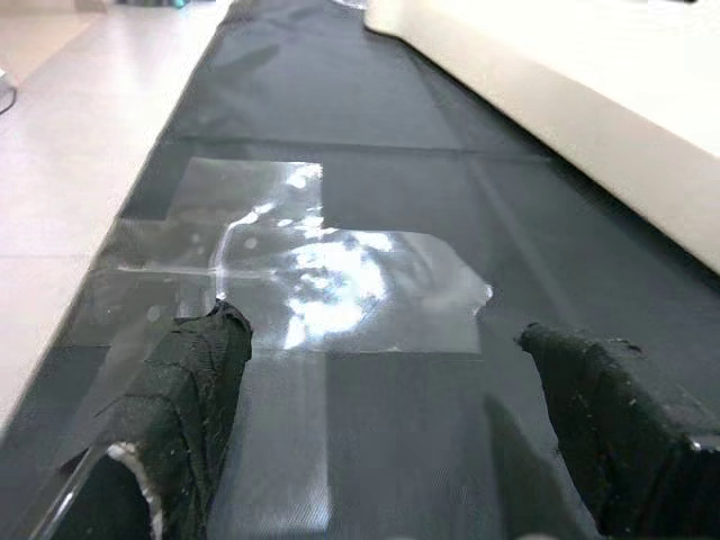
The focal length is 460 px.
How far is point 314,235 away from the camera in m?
0.171

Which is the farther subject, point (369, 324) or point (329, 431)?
point (369, 324)

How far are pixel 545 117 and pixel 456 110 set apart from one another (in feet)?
0.174

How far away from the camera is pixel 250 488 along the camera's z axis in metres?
0.100

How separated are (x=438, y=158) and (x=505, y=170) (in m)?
0.033

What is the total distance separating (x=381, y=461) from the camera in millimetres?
107

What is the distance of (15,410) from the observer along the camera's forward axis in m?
0.110

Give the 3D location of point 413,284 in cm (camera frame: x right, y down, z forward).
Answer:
(1.7, 0.4, 15.5)

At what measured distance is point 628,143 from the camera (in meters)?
0.201

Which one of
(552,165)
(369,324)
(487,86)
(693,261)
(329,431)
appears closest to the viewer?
(329,431)

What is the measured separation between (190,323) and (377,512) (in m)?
0.057

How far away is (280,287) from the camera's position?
0.148m

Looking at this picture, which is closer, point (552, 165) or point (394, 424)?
point (394, 424)

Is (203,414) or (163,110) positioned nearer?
(203,414)

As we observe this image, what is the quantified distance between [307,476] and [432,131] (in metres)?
0.199

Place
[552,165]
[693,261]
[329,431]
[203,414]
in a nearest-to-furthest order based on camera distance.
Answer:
[203,414]
[329,431]
[693,261]
[552,165]

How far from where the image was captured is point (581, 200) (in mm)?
209

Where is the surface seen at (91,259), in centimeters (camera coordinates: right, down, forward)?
(-9.1, -0.4, 15.0)

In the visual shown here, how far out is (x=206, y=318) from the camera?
3.68 inches

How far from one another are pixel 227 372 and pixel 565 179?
19.6cm

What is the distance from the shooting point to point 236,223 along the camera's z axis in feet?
0.562

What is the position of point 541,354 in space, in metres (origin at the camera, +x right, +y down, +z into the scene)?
(0.038, 0.018, 0.097)

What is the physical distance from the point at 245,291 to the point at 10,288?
0.070m
